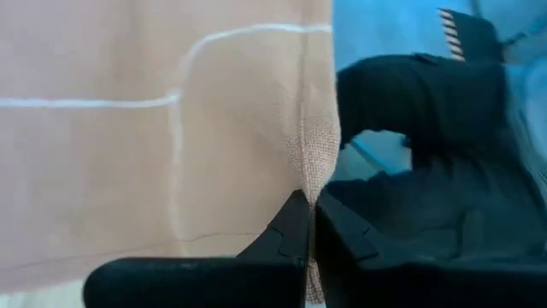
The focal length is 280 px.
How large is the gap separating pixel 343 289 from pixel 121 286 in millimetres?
48

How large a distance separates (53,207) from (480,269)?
27.9 cm

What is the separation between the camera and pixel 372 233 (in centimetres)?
6.9

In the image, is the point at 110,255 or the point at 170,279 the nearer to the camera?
the point at 170,279

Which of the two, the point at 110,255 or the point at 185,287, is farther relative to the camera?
the point at 110,255

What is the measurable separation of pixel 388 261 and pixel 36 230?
0.265 meters

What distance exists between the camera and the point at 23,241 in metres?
0.209

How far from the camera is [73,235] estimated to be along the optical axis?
0.725 feet

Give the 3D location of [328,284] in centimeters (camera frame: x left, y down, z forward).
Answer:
(-1.5, 3.6, 7.8)

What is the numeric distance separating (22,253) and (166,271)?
0.254 m

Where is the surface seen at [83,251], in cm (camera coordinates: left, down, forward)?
(15.5, 7.6, 22.0)

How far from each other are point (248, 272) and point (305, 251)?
1.24 inches

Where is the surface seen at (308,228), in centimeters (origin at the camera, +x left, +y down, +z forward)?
(-0.9, 2.0, 7.7)

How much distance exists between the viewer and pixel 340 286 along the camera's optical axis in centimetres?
6.7

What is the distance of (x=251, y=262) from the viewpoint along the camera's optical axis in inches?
1.42

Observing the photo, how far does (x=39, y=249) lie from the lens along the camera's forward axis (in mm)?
211

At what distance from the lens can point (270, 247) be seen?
6.3 centimetres

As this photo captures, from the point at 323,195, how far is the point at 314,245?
1.7 cm

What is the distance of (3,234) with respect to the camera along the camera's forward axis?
206 mm

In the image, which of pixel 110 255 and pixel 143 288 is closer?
pixel 143 288

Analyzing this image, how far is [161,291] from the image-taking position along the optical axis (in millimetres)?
36
